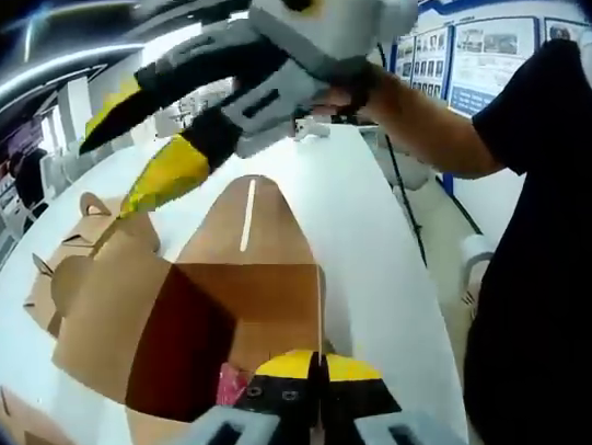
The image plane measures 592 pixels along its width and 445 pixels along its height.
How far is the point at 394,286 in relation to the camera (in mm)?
221

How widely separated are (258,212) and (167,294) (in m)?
0.088

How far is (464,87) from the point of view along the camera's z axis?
1498 mm

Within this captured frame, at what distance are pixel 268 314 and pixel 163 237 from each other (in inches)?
8.75

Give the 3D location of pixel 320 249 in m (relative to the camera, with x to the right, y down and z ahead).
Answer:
(0.028, 0.032, 0.270)

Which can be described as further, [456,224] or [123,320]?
[456,224]

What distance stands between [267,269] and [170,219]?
0.273 meters

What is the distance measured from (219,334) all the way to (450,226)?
1.903m

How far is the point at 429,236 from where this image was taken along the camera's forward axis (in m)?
1.466

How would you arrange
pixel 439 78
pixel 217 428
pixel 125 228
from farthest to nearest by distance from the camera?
pixel 439 78 > pixel 125 228 > pixel 217 428

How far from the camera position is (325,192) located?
0.382 m

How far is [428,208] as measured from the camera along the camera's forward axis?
1.759 meters

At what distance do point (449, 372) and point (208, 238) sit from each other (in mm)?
228

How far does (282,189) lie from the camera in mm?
394

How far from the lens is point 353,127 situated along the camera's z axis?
80.7cm

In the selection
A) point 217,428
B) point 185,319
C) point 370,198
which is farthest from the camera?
point 370,198

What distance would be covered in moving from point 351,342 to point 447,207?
82.51 inches

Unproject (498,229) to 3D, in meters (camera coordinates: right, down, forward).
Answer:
(1.449, 0.001, 1.190)

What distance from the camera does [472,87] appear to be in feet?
4.522

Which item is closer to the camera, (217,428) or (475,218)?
(217,428)

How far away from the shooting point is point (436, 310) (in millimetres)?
191

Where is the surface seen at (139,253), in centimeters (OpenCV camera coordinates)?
(-11.0, 1.8, 13.3)

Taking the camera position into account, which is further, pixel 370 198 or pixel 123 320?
pixel 370 198
